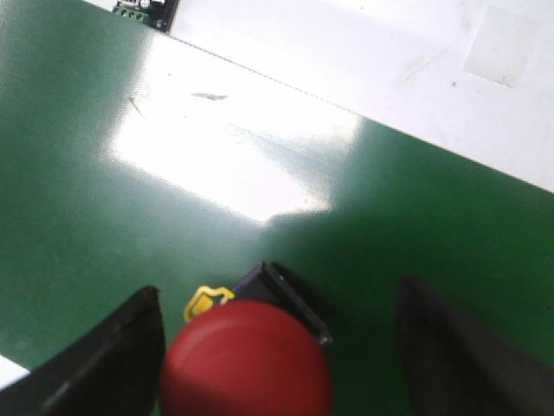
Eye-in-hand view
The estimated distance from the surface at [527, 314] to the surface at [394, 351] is 0.102 m.
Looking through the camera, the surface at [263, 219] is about 0.170 m away.
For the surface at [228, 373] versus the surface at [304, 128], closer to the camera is the surface at [228, 373].
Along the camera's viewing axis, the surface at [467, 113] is 0.235 m out.
